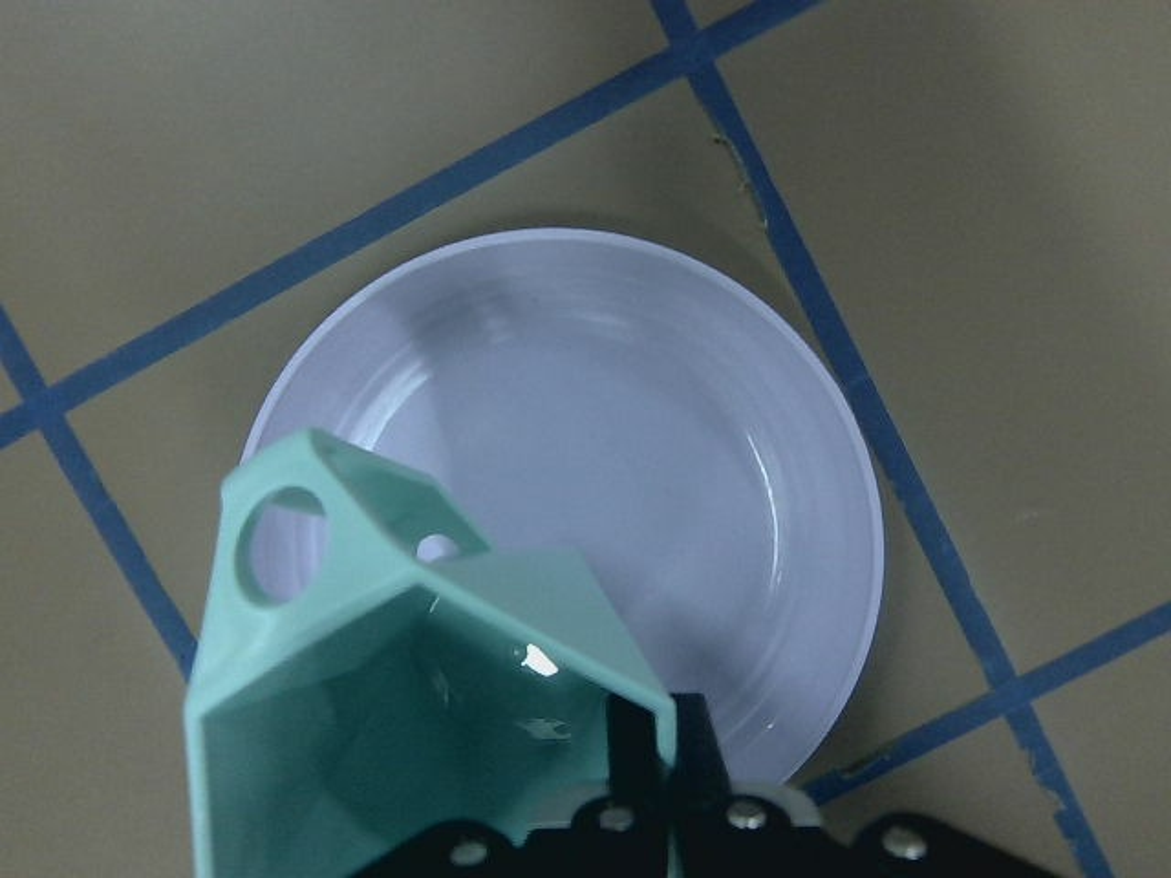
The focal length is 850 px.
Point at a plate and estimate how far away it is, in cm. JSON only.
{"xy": [604, 397], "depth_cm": 27.6}
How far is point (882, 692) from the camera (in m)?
0.292
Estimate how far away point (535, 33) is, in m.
0.267
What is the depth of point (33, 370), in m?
0.279
